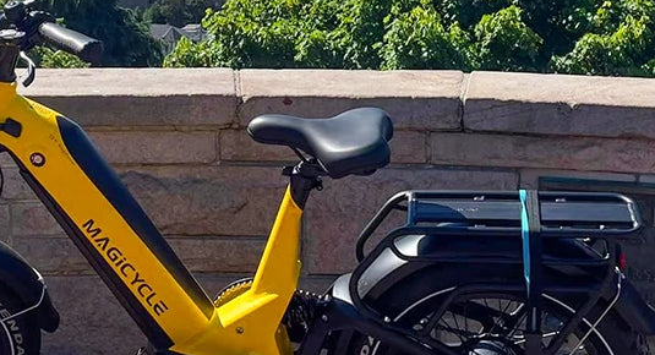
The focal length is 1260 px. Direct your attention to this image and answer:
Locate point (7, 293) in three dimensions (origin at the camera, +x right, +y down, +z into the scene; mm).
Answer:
(-838, 303, 3311)

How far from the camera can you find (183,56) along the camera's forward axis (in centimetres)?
2295

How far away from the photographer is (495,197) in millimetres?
3174

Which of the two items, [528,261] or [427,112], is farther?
[427,112]

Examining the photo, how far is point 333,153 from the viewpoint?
9.77ft

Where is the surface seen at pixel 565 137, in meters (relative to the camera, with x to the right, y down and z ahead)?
(0.70, -0.12, 3.76)

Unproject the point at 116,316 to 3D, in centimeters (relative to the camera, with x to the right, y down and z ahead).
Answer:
(-66, 44, 399)

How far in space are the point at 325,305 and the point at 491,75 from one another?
1.32 metres

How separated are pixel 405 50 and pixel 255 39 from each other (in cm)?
491

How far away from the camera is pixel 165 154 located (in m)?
3.86

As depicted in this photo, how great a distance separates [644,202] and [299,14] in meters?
19.7

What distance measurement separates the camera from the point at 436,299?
310cm

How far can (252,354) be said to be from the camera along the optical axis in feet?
10.5

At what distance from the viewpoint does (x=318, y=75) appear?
13.8ft

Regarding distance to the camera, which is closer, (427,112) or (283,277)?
(283,277)

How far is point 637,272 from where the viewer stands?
12.7ft

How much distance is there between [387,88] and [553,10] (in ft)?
55.7

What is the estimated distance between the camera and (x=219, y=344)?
324cm

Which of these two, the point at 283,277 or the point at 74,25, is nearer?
the point at 283,277

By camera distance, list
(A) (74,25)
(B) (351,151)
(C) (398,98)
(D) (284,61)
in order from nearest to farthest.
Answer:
(B) (351,151) → (C) (398,98) → (D) (284,61) → (A) (74,25)

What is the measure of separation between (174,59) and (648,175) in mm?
20434

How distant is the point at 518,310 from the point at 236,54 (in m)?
18.8

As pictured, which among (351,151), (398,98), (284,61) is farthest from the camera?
(284,61)
